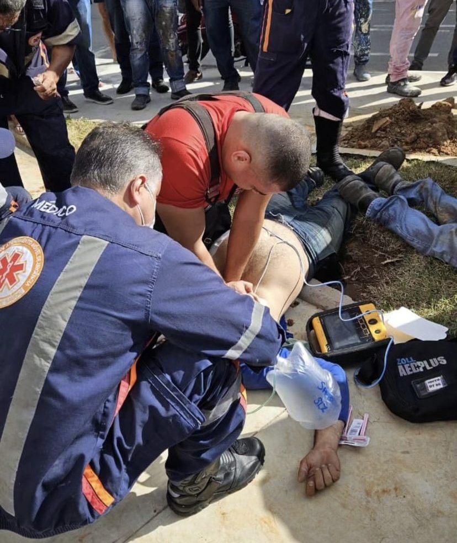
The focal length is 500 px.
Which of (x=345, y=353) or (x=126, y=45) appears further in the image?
(x=126, y=45)

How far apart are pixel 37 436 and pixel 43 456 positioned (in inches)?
2.3

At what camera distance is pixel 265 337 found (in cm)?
140

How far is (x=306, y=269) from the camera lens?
8.70 feet

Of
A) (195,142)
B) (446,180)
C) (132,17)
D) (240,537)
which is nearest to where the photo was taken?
(240,537)

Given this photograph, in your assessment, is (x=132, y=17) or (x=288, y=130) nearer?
(x=288, y=130)

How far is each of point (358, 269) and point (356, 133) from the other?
179 centimetres

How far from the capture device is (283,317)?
258cm

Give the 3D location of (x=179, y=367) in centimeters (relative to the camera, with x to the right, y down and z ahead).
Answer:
(-13, 27, 138)

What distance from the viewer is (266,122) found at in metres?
1.99

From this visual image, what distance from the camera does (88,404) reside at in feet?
3.96

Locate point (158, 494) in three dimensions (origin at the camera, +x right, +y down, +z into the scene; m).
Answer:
(-0.26, 0.82, 1.83)

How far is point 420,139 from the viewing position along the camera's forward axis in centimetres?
393

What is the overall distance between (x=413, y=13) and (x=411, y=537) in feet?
15.6

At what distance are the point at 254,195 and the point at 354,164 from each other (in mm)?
1786

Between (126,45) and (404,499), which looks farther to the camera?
(126,45)

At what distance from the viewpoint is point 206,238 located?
276 cm

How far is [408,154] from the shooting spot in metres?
3.85

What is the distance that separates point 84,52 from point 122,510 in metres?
5.02

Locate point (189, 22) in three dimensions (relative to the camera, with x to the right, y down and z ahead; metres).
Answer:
(-0.49, -3.08, 6.18)

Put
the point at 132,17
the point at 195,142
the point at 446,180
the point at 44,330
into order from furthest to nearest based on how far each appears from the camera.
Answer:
the point at 132,17 → the point at 446,180 → the point at 195,142 → the point at 44,330

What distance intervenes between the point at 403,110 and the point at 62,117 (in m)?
2.71

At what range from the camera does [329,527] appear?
1695 millimetres
